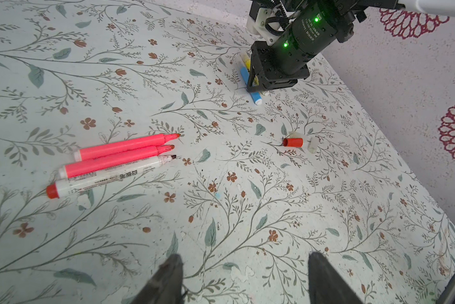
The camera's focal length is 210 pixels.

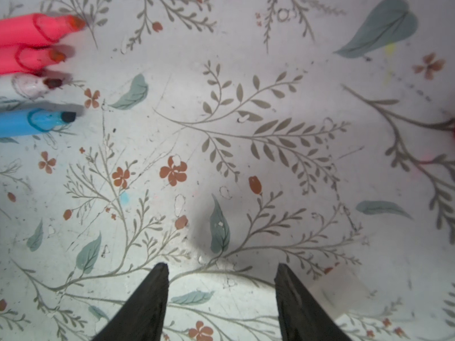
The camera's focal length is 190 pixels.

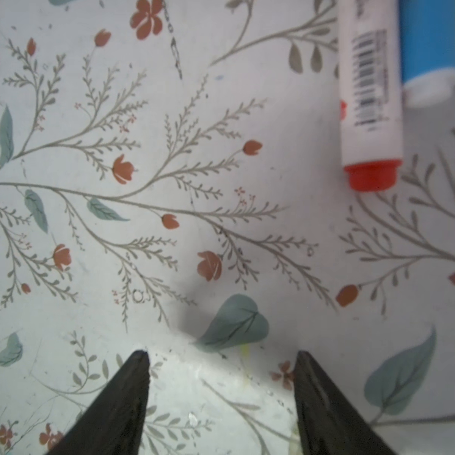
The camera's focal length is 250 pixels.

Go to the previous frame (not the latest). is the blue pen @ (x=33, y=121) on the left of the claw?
yep
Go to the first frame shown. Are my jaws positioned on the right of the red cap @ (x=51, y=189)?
yep
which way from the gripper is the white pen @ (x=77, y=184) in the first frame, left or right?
left
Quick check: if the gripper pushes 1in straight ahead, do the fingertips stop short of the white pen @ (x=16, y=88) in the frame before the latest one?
yep
